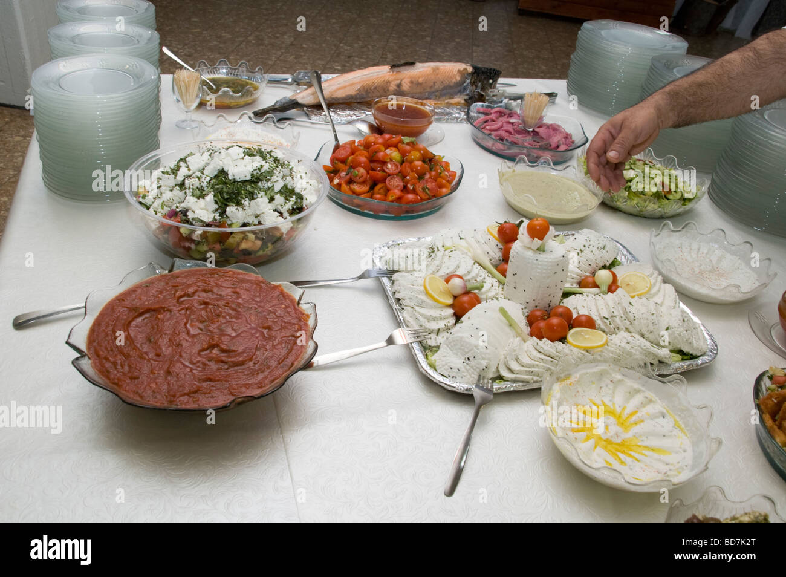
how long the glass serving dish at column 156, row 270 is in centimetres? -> 29.1 cm
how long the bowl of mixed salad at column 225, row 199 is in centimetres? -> 27.8 cm
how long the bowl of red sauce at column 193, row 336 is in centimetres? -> 29.7 cm
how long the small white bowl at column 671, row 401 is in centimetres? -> 21.3 cm
